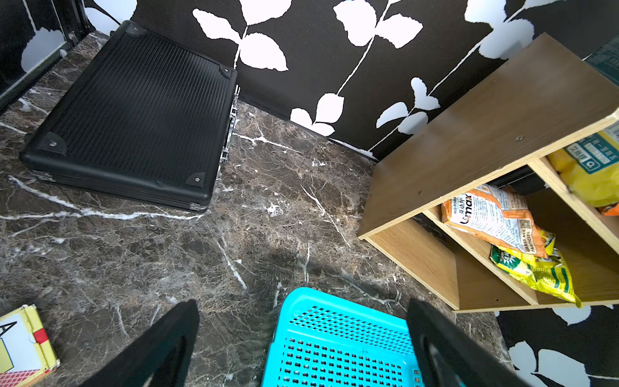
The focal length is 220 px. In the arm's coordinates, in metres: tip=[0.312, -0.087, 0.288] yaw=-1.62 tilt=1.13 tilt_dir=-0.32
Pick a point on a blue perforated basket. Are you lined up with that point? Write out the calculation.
Blue perforated basket: pixel (335, 302)
Where the gripper would land if lowered vertically: (207, 333)
Gap right in the picture: about 0.127 m
Gap up in the picture: about 0.028 m
Picture right, in the arm's axes = (cos(yaw), sin(yaw)) = (cos(-1.62), sin(-1.62)) = (-0.049, -0.999)
Picture up, in the arm's axes = (-sin(yaw), cos(yaw)) = (0.999, -0.049)
Move = gap right * picture right + gap up * picture up = 0.127 * (-0.049, -0.999) + 0.028 * (0.999, -0.049) = (0.022, -0.128) m
New position = tip + move = (0.312, -0.087) + (0.022, -0.128) = (0.334, -0.215) m
Distance to move = sqrt(0.022^2 + (-0.128)^2) = 0.130 m
Lined up (within 0.02 m)? 0.130 >= 0.02, so no
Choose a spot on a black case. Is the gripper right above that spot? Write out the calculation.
Black case: pixel (134, 111)
Where the gripper would land if lowered vertically: (207, 333)
Gap right in the picture: about -0.169 m
Gap up in the picture: about 0.253 m
Picture right, in the arm's axes = (cos(yaw), sin(yaw)) = (cos(-1.62), sin(-1.62)) = (-0.049, -0.999)
Picture up, in the arm's axes = (-sin(yaw), cos(yaw)) = (0.999, -0.049)
Move = gap right * picture right + gap up * picture up = -0.169 * (-0.049, -0.999) + 0.253 * (0.999, -0.049) = (0.261, 0.156) m
New position = tip + move = (0.312, -0.087) + (0.261, 0.156) = (0.573, 0.069) m
Distance to move = sqrt(0.261^2 + 0.156^2) = 0.304 m
Lined up (within 0.02 m)? 0.304 >= 0.02, so no
